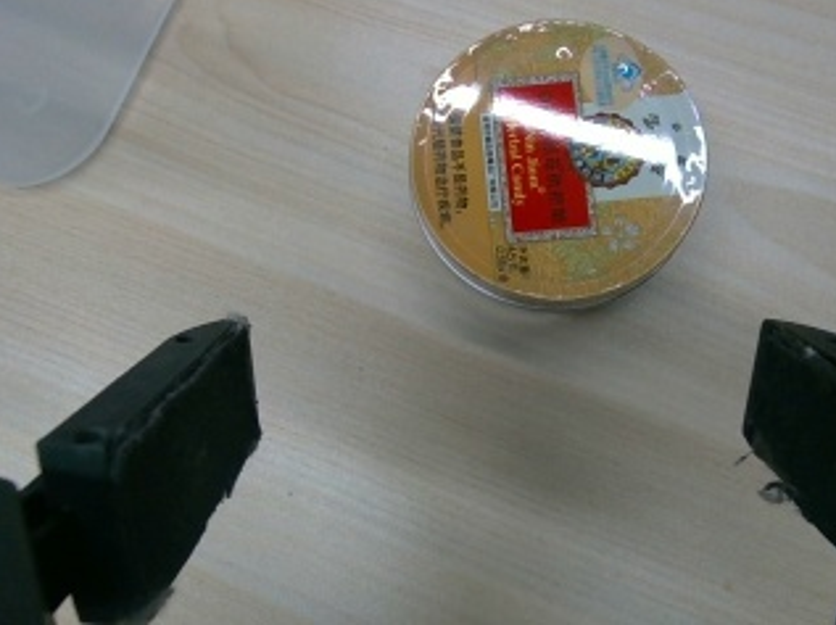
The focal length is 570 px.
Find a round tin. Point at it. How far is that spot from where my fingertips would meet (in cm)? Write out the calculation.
Where the fingertips would meet: at (495, 352), depth: about 11.2 cm
Round tin: at (560, 146), depth: about 13.3 cm
Forward = object depth - fingertip depth = 13.3 - 11.2 = 2.1 cm
Right of the fingertips: about 1.7 cm
Down from the fingertips: about -4.6 cm
Total distance = sqrt(forward^2 + right^2 + down^2) = sqrt(2.1^2 + 1.7^2 + (-4.6)^2) = 5.3 cm
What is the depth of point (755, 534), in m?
0.144
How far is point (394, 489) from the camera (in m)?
0.150
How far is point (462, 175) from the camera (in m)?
0.133
